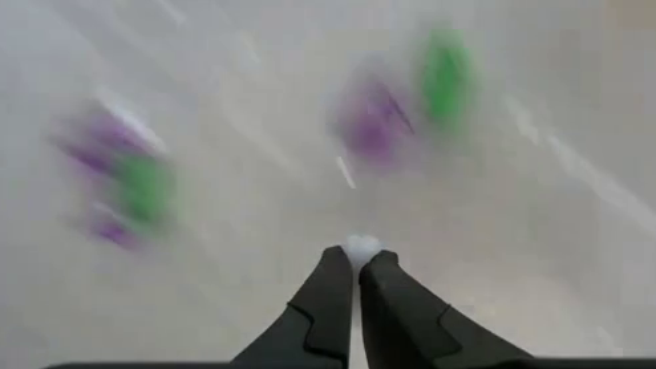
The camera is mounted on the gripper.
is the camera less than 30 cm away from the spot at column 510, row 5 yes
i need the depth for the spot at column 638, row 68 14.3 cm
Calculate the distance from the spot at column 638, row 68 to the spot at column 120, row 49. 20.3 cm
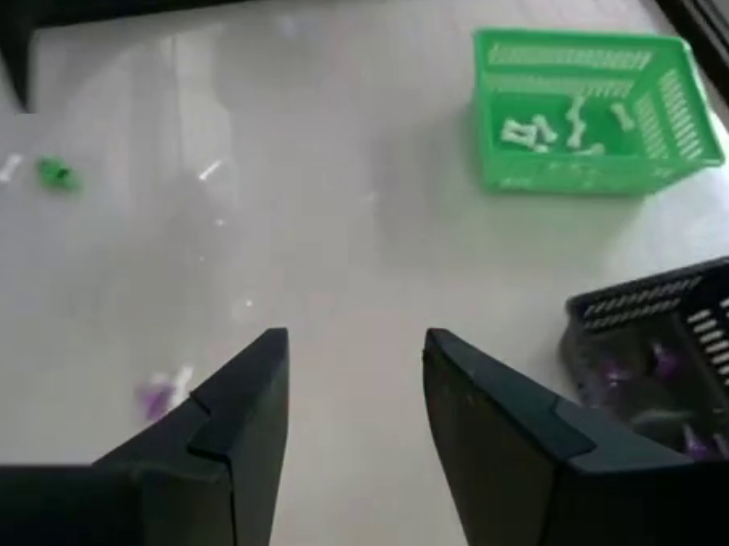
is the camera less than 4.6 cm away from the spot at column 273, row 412 no
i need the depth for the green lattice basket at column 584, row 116 41.9 cm
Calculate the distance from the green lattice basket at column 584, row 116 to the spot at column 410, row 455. 29.3 cm
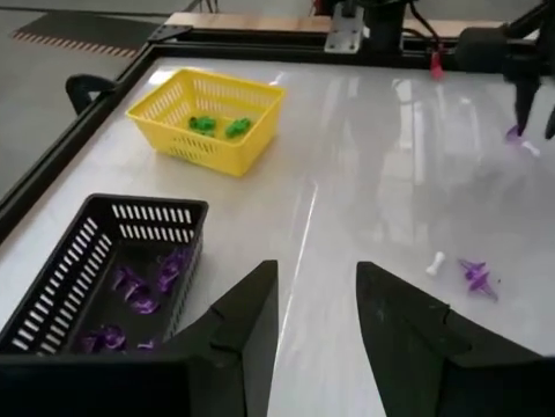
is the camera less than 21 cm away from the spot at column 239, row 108 no
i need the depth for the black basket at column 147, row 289 32.6 cm
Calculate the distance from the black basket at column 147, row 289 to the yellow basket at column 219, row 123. 23.8 cm
